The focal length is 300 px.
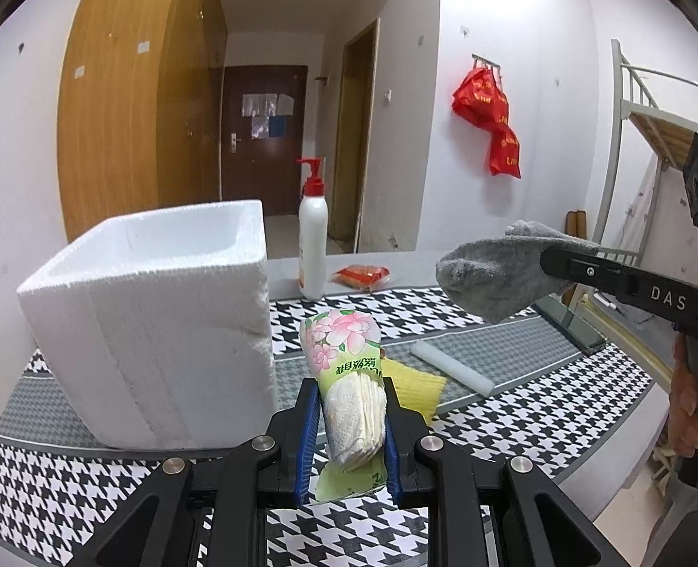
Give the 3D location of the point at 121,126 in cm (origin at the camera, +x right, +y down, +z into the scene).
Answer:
(-101.4, -74.4, 91.7)

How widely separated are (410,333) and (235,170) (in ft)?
12.175

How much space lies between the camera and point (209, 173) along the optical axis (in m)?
2.625

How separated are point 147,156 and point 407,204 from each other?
1347mm

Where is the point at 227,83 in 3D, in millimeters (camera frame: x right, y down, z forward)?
(-1470, -2515, 2860)

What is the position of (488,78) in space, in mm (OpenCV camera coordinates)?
(698, -1054, 1128)

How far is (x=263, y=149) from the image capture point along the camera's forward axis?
134.12 inches

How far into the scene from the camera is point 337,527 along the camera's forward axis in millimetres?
155

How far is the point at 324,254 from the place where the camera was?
0.412m

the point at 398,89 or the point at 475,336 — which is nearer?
the point at 475,336

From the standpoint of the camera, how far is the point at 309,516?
0.531 ft

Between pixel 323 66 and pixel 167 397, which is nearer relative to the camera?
pixel 167 397

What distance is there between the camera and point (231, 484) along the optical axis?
0.190 ft

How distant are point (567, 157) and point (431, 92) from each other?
120.3 centimetres

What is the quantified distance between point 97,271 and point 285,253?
100.70 inches

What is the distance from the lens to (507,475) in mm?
60

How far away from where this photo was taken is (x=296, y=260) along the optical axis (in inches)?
22.21

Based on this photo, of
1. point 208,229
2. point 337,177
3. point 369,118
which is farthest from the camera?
point 337,177

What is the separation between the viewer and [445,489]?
0.057 metres

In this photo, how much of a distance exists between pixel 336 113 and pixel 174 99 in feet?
5.826

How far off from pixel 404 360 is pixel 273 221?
3468 millimetres

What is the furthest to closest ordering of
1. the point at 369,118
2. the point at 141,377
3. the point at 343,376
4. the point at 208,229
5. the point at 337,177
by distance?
the point at 337,177
the point at 369,118
the point at 208,229
the point at 141,377
the point at 343,376

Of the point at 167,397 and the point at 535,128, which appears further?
the point at 535,128
